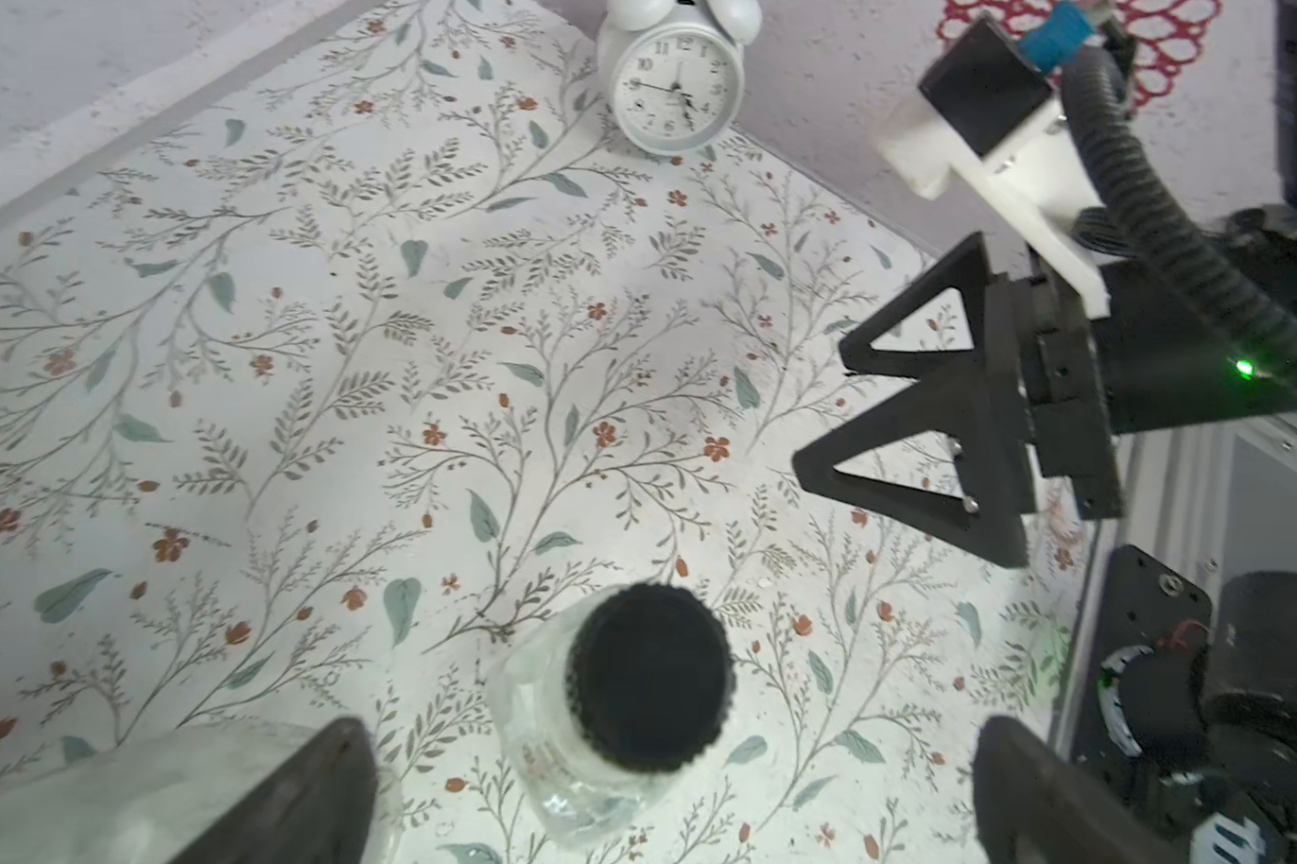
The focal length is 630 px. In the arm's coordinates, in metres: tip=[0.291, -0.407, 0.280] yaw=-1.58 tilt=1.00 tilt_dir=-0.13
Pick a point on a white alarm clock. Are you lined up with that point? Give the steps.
White alarm clock: pixel (681, 26)
Spot straight below the gripper: (587, 765)
Error right in the image ≈ 0.027 m
Error up in the image ≈ 0.414 m
Image right, in the arm's axes = (cos(yaw), sin(yaw)) = (cos(-1.58), sin(-1.58)) = (-0.009, -1.000)
Image up, in the arm's axes = (-sin(yaw), cos(yaw)) = (1.000, -0.009)
Move = error right × image right + error up × image up = 0.027 × (-0.009, -1.000) + 0.414 × (1.000, -0.009) = (0.414, -0.031) m
New position = tip + move = (0.291, -0.407) + (0.414, -0.031) = (0.705, -0.438) m
Length of the move = √(0.414² + (-0.031)²) = 0.415 m
Lined up (within 0.02 m)? 0.415 ≥ 0.02, so no
